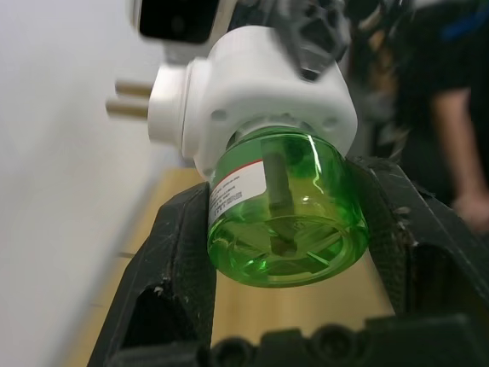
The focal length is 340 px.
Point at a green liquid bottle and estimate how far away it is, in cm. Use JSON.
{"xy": [288, 226], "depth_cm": 7.9}
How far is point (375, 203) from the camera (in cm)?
7.6
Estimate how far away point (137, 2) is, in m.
0.163
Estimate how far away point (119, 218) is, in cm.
45.5
